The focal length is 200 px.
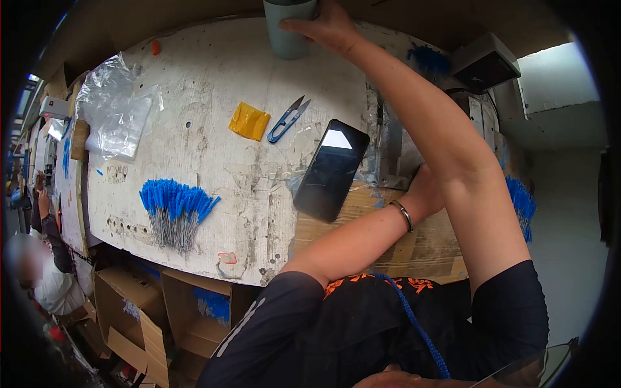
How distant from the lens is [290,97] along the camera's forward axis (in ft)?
1.067

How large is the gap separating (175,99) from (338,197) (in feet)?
1.266

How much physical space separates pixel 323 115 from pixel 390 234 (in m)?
0.232

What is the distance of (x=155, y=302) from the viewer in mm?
646

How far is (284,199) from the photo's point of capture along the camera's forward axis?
340 millimetres

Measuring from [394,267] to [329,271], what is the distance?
166 mm

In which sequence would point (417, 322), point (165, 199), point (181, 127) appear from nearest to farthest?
1. point (417, 322)
2. point (165, 199)
3. point (181, 127)

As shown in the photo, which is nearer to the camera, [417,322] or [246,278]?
[417,322]

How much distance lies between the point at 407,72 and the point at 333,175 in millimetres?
200

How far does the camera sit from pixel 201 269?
1.113ft

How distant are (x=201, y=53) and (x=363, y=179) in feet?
1.440

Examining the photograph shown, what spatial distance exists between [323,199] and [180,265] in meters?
0.326

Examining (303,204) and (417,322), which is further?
(303,204)

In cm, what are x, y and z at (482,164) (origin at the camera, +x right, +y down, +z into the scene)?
(17.5, -3.3, 14.7)

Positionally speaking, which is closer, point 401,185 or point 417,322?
point 417,322

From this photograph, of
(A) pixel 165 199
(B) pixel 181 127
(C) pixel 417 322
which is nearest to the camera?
(C) pixel 417 322

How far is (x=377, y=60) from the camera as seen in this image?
0.626ft

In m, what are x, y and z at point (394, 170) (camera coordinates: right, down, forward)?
(0.147, -0.049, 0.338)

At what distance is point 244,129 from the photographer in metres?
0.312

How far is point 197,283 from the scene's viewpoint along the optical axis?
0.552m

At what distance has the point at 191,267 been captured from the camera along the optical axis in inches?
13.29

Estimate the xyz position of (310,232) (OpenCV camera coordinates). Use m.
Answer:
(-0.003, 0.061, 0.346)

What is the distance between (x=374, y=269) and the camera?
359 millimetres
